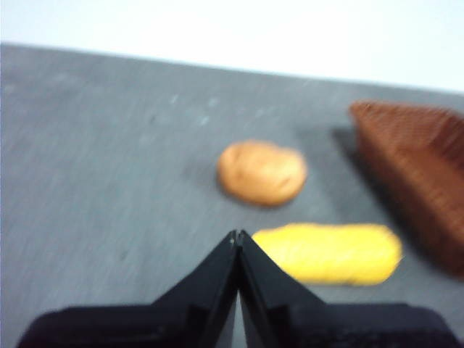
Which way, left or right, is the wrong direction to pan the camera to centre the corn cob?
Left
Suppose you tipped the photo onto its side so its top edge faced right. Which of the corn cob or the potato would sit nearer the right edge?
The potato
